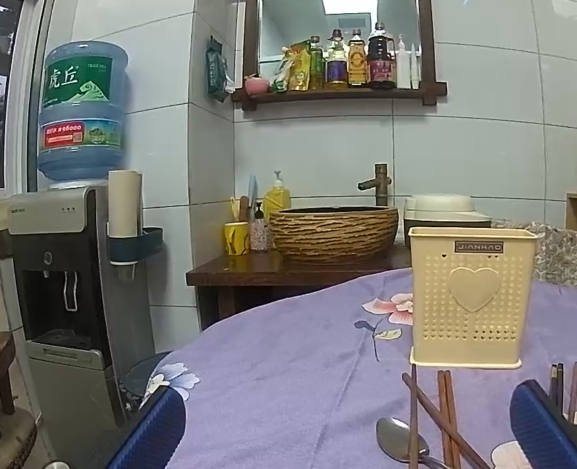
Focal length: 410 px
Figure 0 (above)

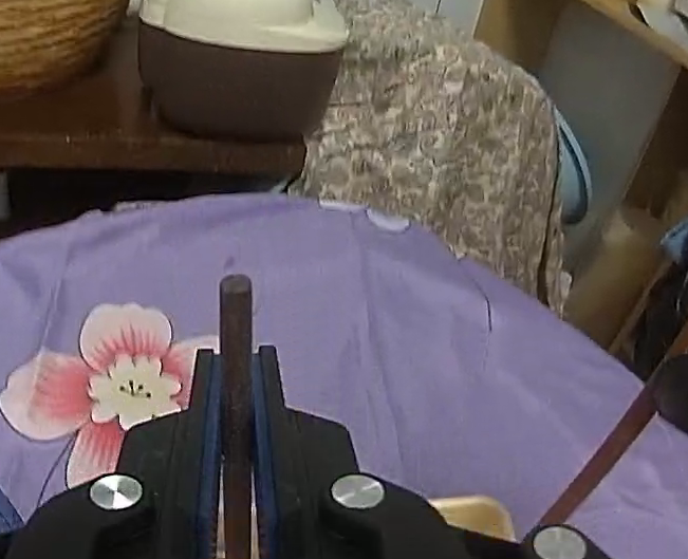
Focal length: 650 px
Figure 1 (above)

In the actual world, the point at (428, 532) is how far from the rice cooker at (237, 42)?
595 millimeters
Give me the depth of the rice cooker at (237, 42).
598 millimeters
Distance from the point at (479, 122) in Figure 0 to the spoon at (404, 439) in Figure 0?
1352 millimeters
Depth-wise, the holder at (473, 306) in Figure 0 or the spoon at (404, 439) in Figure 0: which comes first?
The spoon
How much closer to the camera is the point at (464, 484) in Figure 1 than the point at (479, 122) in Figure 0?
919 millimeters
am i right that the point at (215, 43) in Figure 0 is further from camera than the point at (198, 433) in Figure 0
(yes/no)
Yes
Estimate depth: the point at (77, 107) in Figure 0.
937 millimeters
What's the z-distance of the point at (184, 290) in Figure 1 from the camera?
489 millimeters
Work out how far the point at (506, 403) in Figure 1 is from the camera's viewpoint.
484 millimeters
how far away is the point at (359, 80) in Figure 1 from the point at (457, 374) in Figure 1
458 millimeters
